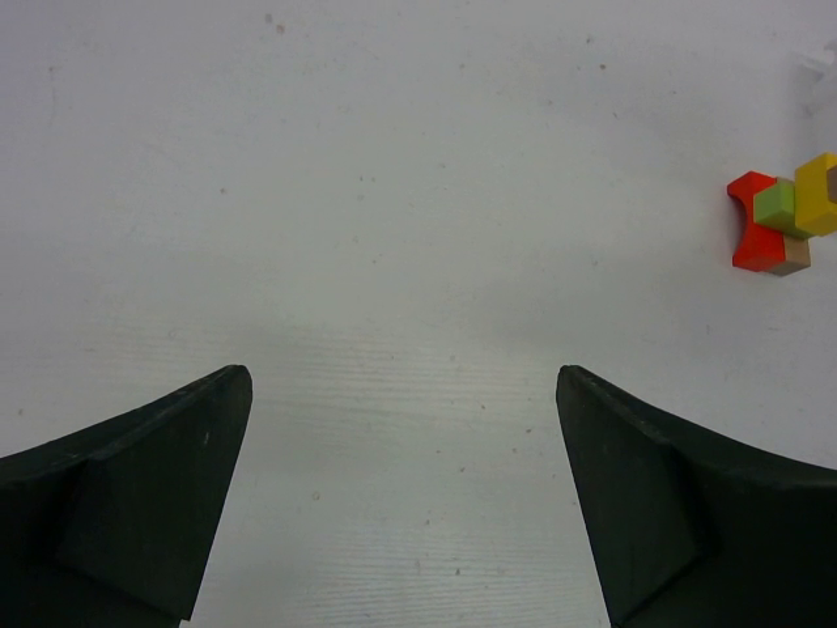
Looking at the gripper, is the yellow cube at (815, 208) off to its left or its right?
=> Right.
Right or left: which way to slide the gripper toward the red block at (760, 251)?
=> Right.
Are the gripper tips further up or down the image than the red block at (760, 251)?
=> Down.
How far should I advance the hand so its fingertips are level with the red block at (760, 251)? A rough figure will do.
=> 22 centimeters.
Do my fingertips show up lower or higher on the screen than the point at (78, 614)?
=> Higher.
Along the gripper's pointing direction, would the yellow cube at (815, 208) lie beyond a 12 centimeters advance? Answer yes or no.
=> Yes.
